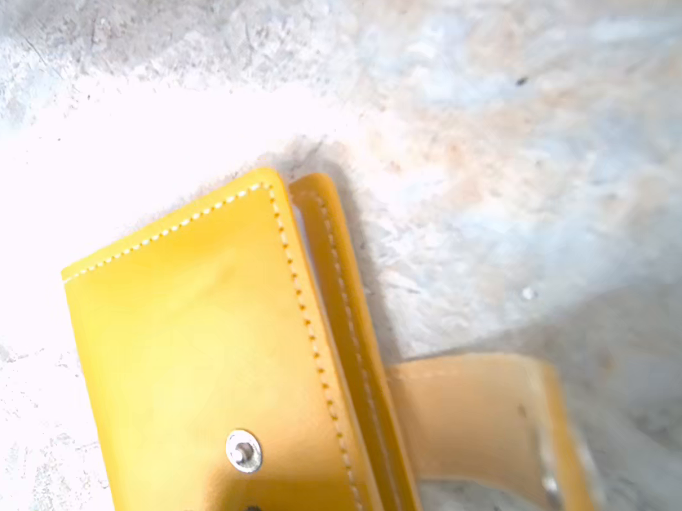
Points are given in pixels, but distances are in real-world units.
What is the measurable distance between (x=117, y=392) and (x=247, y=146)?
0.072 m

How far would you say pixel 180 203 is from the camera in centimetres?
11.7

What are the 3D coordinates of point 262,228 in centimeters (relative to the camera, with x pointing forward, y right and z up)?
(9.4, -1.8, 0.5)

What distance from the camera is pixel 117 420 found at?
10.8 cm

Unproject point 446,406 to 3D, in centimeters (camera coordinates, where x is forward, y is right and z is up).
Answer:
(9.4, 1.9, -2.8)

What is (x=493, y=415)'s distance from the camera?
92 millimetres

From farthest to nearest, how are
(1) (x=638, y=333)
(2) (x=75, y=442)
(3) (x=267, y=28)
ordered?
1. (2) (x=75, y=442)
2. (3) (x=267, y=28)
3. (1) (x=638, y=333)

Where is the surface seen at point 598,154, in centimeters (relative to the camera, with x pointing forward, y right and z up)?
(8.9, 4.1, 1.5)

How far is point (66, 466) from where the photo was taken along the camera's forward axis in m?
0.132

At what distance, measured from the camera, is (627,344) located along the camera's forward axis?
8.7 cm

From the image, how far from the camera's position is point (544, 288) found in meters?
0.091

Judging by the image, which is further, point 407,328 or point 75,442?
point 75,442

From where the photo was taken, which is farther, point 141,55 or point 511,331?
point 141,55

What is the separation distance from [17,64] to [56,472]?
0.145m

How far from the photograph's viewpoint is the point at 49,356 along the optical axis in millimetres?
135

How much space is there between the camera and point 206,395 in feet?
0.317

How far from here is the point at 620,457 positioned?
0.087 meters

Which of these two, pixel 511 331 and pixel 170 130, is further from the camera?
pixel 170 130

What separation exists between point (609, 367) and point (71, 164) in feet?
0.491

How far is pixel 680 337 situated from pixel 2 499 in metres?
0.214

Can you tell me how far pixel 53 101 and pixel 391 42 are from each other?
0.116 m

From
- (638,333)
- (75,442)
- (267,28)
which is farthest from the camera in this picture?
(75,442)
